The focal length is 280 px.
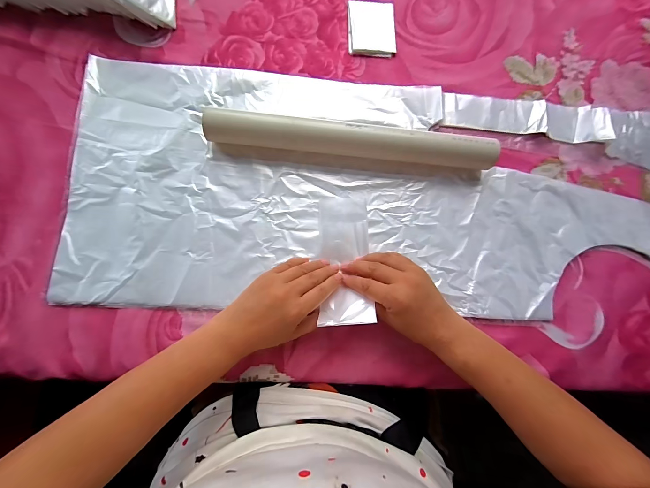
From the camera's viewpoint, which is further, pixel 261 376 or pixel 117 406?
pixel 261 376

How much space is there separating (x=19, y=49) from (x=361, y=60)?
43.6cm

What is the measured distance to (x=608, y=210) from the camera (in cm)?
37.0

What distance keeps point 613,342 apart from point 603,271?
8.9 centimetres

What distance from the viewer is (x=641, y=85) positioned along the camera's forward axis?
0.41 m

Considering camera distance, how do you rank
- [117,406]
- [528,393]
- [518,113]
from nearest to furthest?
1. [117,406]
2. [528,393]
3. [518,113]

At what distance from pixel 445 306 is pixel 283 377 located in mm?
202

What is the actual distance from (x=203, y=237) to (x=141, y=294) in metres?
0.10

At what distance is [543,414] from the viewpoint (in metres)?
0.25

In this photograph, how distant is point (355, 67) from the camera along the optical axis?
385 mm

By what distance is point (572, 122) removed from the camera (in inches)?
15.28

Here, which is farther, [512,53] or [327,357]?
[512,53]

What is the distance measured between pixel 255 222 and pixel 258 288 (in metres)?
0.09

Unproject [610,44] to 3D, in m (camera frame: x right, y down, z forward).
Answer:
(0.424, -0.295, 0.412)

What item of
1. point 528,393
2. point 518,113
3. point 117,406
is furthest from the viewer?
point 518,113

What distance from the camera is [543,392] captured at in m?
0.27

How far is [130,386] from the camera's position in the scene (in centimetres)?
24.3

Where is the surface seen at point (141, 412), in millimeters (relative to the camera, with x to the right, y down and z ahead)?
(-157, 144, 237)

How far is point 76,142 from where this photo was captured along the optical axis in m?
0.34

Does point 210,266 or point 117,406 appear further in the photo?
point 210,266

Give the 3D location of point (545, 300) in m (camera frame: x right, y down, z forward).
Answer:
(0.277, 0.070, 0.348)

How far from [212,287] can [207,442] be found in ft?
0.53

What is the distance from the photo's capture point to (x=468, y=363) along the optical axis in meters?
0.28
